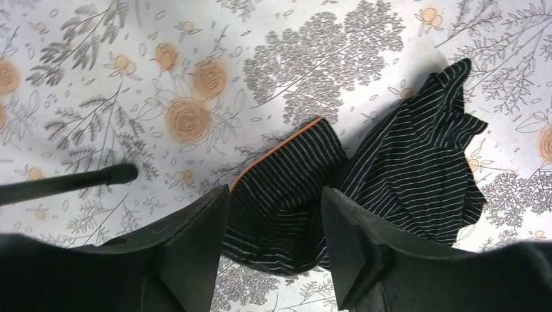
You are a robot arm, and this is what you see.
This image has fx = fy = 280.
How far into the scene is the cloth at <405, 177>, counting from the camera? Use m. Return JSON.
Answer:
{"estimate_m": 0.239}
need to line the fingers up with the cloth at <405, 177>, which way, left or right? Return JSON.
Answer:
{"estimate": "right"}
